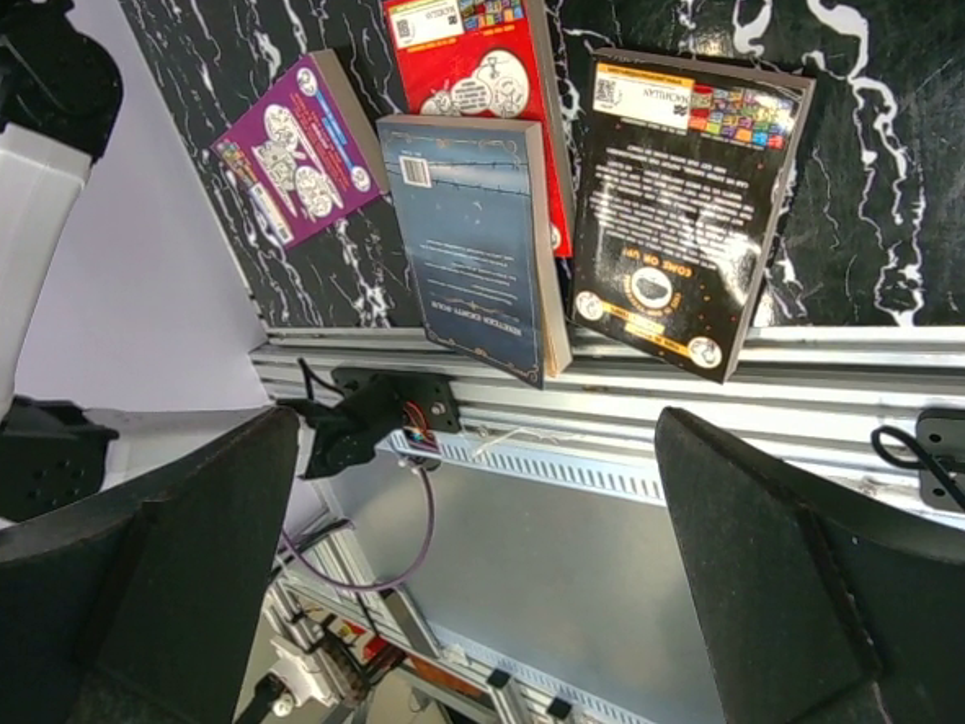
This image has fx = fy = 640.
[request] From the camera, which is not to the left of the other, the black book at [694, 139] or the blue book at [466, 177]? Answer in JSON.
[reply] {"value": "the black book"}
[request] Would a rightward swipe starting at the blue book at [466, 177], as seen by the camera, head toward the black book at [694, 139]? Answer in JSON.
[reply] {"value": "yes"}
